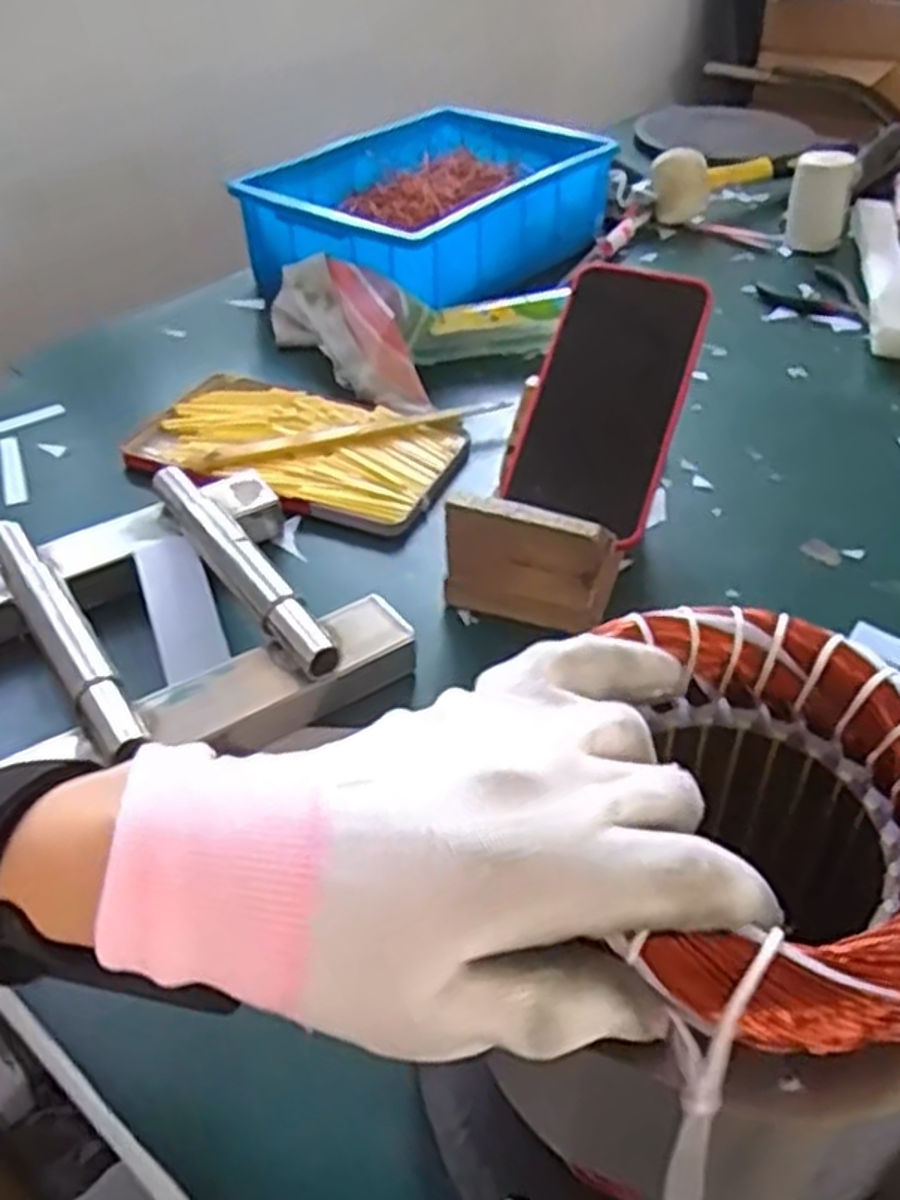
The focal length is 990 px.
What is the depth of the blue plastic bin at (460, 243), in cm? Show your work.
Opposite edges: (248, 258), (617, 152)
True size ~ 33.6 cm
Size in the image = sqrt((617 - 248)**2 + (258 - 152)**2) = 384 px
Depth = focal length * true size / size in the image = 990 * 33.6 / 384 = 86.6 cm
